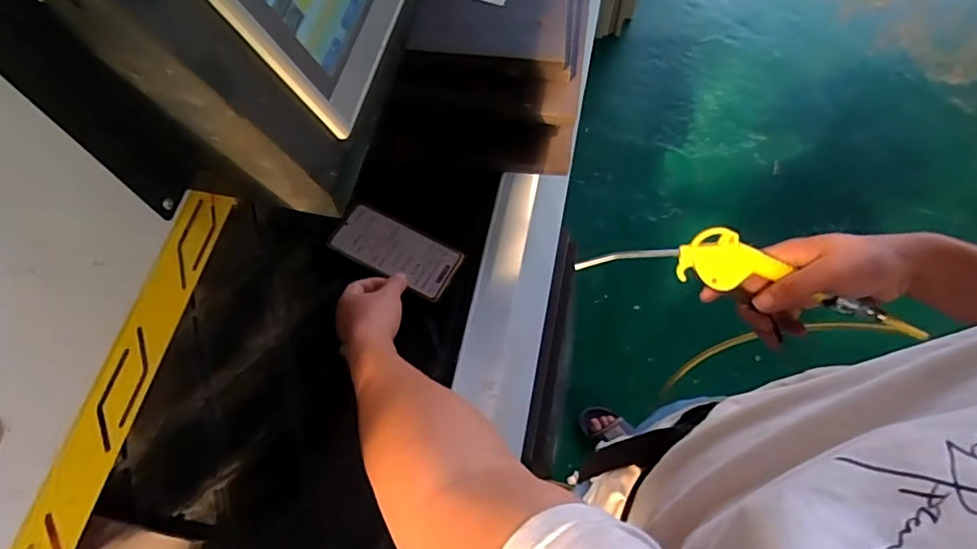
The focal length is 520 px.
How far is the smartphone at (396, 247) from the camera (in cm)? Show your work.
Opposite edges: (343, 222), (452, 278)
Real span across the line of sight ~ 15.8 cm
Span in pixels = sqrt((452 - 343)**2 + (278 - 222)**2) = 123 px
Distance from the camera = focal length * real span / span in pixels = 520 * 15.8 / 123 = 66.8 cm
